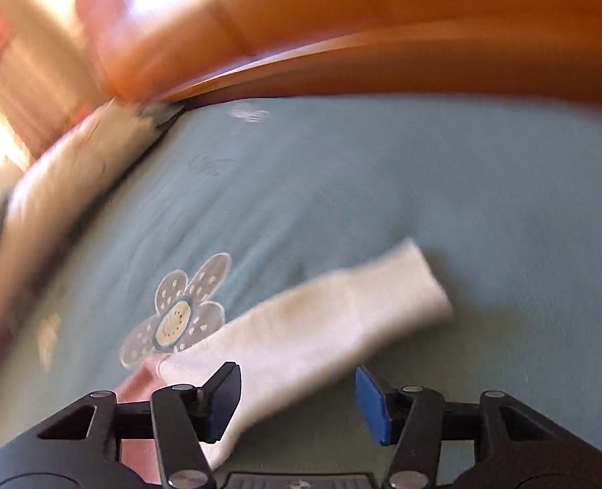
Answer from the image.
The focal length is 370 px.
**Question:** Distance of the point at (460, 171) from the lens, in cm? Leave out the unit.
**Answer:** 22.5

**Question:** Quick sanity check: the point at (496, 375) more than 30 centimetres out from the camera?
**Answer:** no

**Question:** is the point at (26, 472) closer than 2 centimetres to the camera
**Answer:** no

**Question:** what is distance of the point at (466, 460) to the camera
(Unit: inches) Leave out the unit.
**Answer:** 4.4

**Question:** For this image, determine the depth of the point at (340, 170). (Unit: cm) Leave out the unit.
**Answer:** 30.2

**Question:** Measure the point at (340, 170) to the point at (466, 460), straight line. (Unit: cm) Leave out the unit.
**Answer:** 23.7

